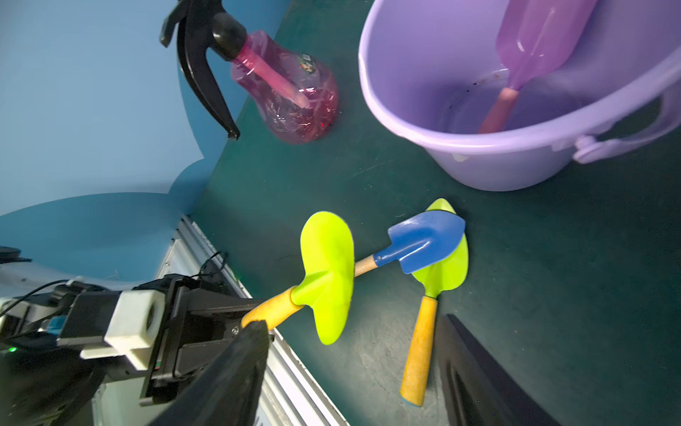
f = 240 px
To line up with the gripper, the scoop at pixel (x=322, y=291) must be moved to the right in this image.
The vertical direction in the picture that takes the bucket at pixel (x=433, y=74) to the scoop at pixel (x=322, y=291) is down.
Relative to the gripper, the bucket at pixel (x=433, y=74) is on the right.
